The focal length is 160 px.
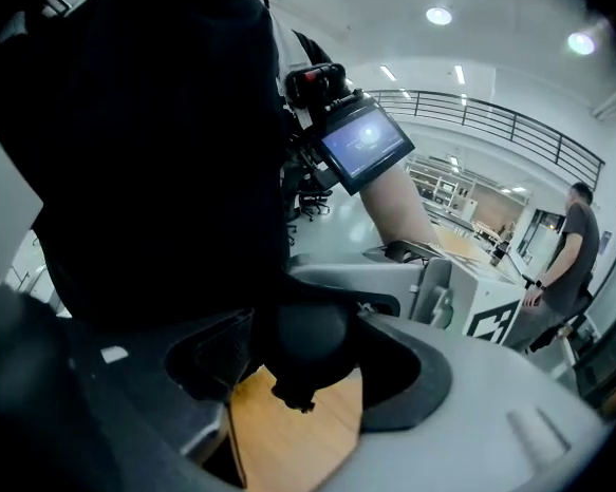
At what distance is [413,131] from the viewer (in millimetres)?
3050

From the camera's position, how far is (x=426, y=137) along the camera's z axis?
2.905 meters

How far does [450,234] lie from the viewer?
1.451 m

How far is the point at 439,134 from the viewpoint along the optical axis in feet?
8.552
